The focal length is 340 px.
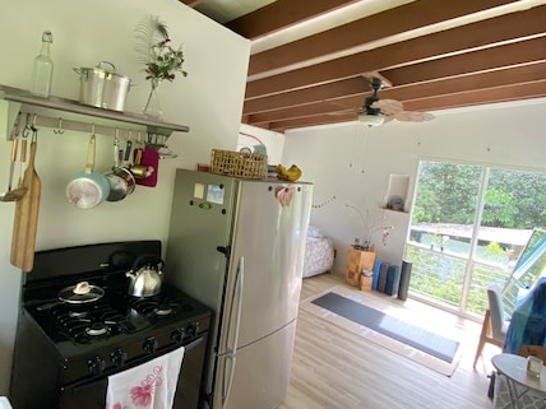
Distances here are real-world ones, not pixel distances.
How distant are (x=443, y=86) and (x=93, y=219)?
3.65 metres

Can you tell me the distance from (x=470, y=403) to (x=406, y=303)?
2.12 metres

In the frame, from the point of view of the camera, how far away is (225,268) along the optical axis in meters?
1.92

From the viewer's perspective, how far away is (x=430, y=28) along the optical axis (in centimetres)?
250

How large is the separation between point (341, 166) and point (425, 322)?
113 inches

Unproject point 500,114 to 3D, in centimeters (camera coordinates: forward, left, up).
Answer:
(443, -305, 123)

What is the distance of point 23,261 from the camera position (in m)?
1.58

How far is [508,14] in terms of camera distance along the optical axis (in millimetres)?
2233

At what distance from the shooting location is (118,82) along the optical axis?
5.07 ft

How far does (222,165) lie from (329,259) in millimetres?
4289

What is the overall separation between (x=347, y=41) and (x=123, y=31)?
1594 mm

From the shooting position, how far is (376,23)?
7.63ft

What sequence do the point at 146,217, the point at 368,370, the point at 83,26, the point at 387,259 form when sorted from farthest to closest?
the point at 387,259
the point at 368,370
the point at 146,217
the point at 83,26

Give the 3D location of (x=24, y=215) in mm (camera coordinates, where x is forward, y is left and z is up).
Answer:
(1562, 1114, -42)

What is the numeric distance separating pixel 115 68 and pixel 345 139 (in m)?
4.82

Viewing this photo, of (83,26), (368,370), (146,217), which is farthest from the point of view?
(368,370)

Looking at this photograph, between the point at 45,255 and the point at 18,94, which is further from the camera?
the point at 45,255

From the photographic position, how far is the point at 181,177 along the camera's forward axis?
220 centimetres

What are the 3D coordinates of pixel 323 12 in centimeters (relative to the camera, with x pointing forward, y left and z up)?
(199, -31, 119)

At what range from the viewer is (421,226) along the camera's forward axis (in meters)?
5.29

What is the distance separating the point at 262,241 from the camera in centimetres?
204

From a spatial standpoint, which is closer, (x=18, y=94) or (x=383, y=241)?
(x=18, y=94)

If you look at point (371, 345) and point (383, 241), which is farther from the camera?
point (383, 241)
